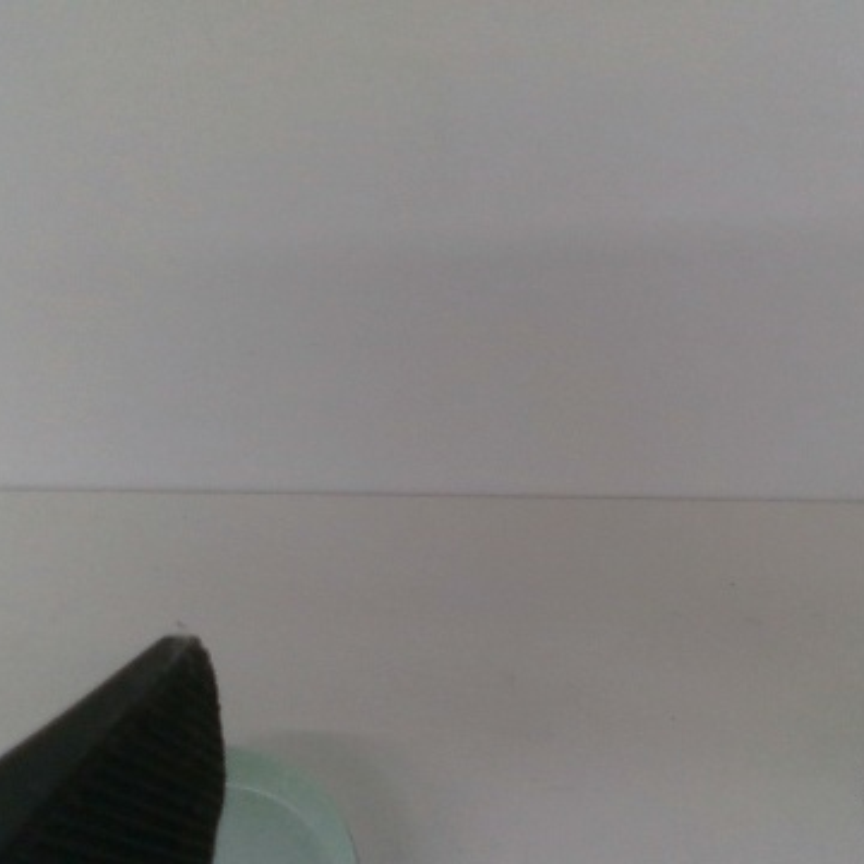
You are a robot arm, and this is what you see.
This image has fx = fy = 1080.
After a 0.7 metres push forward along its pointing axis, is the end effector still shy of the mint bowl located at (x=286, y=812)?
No
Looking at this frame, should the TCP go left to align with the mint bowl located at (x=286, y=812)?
Yes
